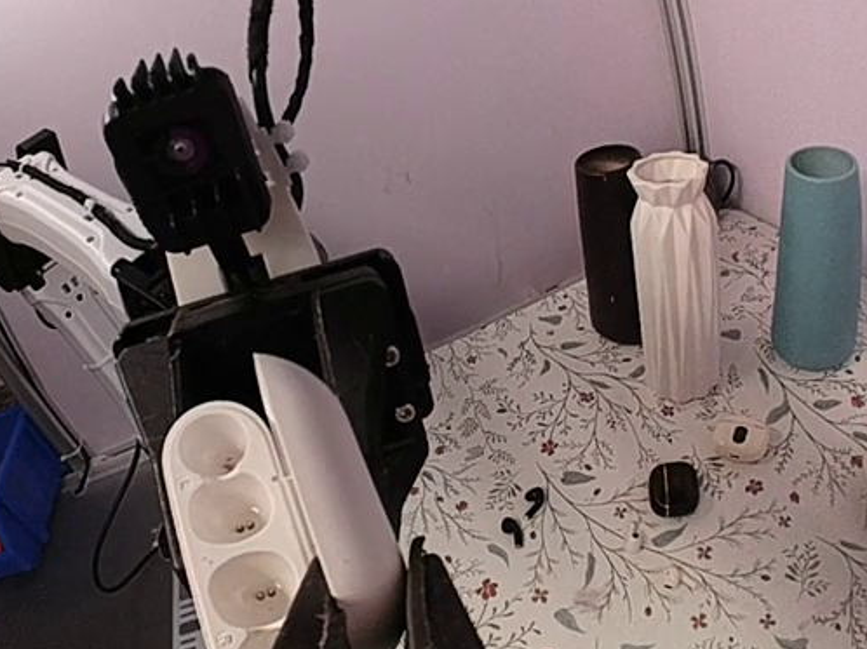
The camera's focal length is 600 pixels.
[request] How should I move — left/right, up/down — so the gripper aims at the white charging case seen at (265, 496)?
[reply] Roughly 2.1 centimetres left and 0.5 centimetres up.
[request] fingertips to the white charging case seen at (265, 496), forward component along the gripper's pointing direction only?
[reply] About 1.5 centimetres along the axis.
